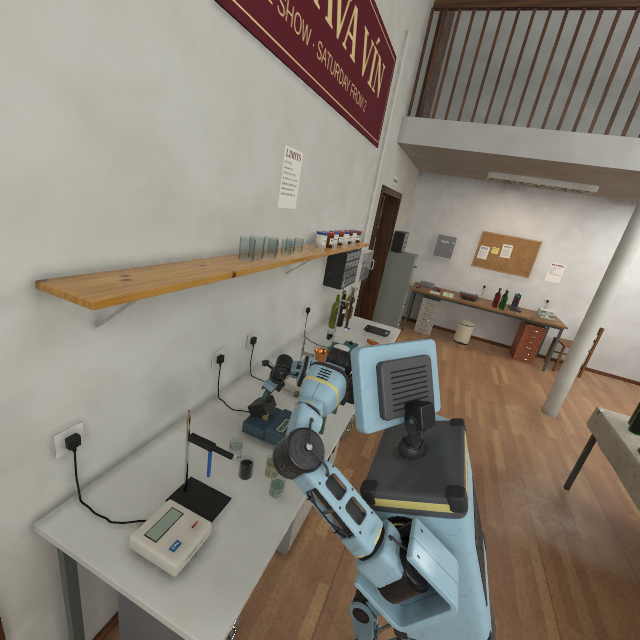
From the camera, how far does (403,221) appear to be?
222.56 inches

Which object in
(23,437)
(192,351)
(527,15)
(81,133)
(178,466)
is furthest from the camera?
(527,15)

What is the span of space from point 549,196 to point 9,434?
643.1 cm

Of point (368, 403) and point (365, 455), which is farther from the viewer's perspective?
point (365, 455)

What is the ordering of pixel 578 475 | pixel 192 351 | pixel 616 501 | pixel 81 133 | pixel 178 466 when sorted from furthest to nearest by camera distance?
pixel 578 475 → pixel 616 501 → pixel 192 351 → pixel 178 466 → pixel 81 133

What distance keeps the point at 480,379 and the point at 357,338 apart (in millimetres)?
2597

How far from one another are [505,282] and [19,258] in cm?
620.0

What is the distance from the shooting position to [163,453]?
51.28 inches

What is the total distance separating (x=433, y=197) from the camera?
225.11 inches

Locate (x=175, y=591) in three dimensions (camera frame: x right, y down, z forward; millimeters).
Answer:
(-380, 714, 881)

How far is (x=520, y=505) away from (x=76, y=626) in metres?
2.735

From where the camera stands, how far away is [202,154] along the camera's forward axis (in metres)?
1.183

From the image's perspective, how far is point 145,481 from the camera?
117.3cm

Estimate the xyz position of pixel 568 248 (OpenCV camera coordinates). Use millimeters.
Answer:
(3851, -1108, 5191)

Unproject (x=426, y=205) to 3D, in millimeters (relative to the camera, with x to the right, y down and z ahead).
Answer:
(1841, -1979, 5790)

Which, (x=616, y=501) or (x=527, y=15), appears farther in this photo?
(x=527, y=15)

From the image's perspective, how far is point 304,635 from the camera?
1547 mm

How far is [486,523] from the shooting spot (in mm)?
2311

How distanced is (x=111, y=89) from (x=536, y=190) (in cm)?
595.5

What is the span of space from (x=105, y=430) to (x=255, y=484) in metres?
0.551

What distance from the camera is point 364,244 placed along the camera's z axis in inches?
112.95

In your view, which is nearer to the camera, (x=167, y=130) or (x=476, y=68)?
(x=167, y=130)

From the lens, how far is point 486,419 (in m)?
3.573
